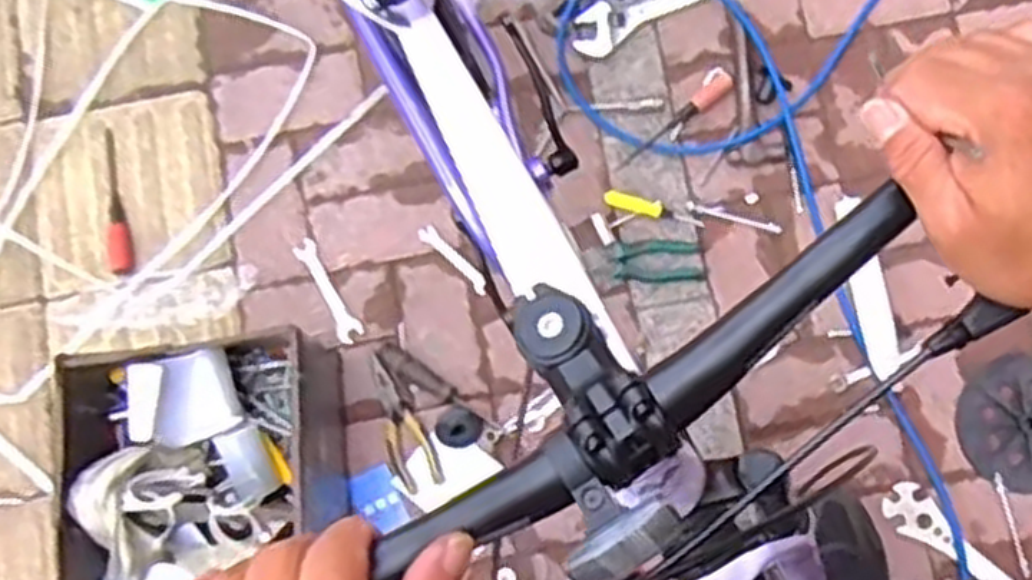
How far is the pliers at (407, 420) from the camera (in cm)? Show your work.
Edge pixels: (386, 343), (413, 497)
Actual span across the line of sight ≈ 19.5 cm
Span in the image = √((413 - 386)² + (497 - 343)²) = 156 px
Focal length ≈ 1070 px
Depth = focal length × actual span / span in the image = 1070 × 19.5 / 156 = 133.8 cm
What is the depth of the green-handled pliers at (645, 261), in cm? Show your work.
Edge pixels: (587, 261), (702, 261)
Actual span across the line of sight ≈ 14.7 cm
Span in the image = 702 - 587 = 115 px
Depth = focal length × actual span / span in the image = 1070 × 14.7 / 115 = 136.8 cm
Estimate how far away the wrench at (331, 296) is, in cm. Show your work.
Edge pixels: (302, 239), (356, 343)
Actual span across the line of sight ≈ 15.0 cm
Span in the image = √((356 - 302)² + (343 - 239)²) = 117 px
Depth = focal length × actual span / span in the image = 1070 × 15.0 / 117 = 137.2 cm
